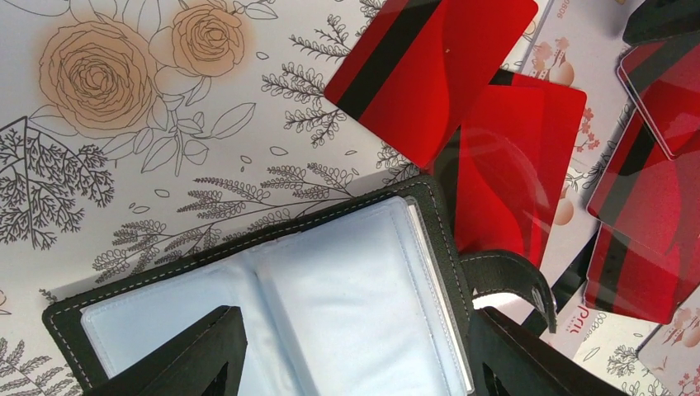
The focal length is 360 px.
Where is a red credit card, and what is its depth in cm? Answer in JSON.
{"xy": [645, 200], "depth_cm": 17.2}
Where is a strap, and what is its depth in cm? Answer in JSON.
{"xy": [499, 271], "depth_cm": 15.6}
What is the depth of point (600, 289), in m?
0.17
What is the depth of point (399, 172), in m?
0.15
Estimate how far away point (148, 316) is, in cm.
13.0
